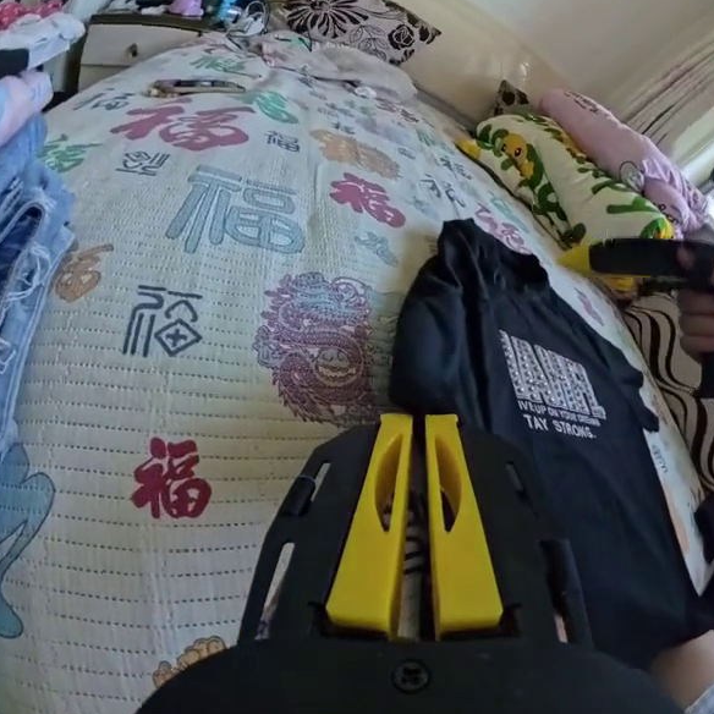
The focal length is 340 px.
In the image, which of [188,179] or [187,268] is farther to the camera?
[188,179]

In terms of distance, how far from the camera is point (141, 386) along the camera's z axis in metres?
0.227

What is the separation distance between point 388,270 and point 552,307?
404 millimetres

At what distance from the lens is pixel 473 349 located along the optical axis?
1.366 ft

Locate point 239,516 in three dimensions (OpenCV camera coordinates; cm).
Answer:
(-8.2, 10.2, 20.7)

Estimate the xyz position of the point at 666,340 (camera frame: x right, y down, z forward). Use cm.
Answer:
(109.9, -10.4, 90.6)

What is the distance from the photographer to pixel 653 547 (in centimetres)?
34.4

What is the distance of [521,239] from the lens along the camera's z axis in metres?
0.833

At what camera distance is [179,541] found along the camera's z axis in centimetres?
18.1

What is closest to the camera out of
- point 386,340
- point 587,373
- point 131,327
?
point 131,327

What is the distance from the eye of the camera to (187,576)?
0.171m

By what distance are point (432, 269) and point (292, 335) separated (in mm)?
233

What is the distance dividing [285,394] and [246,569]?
0.135 meters

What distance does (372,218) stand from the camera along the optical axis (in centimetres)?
50.5

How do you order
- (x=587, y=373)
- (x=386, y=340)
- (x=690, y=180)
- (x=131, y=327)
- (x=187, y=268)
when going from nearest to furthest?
(x=131, y=327) < (x=187, y=268) < (x=386, y=340) < (x=587, y=373) < (x=690, y=180)

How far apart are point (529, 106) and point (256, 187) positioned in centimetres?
178.6

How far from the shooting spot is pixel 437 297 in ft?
1.320

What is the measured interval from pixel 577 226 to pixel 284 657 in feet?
4.597

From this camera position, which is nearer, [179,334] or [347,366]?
[179,334]

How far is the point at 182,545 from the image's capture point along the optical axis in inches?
7.10

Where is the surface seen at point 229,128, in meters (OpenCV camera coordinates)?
(-0.228, -0.385, 0.502)

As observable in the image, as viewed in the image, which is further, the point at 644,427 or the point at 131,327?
the point at 644,427

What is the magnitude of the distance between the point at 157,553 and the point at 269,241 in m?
0.319
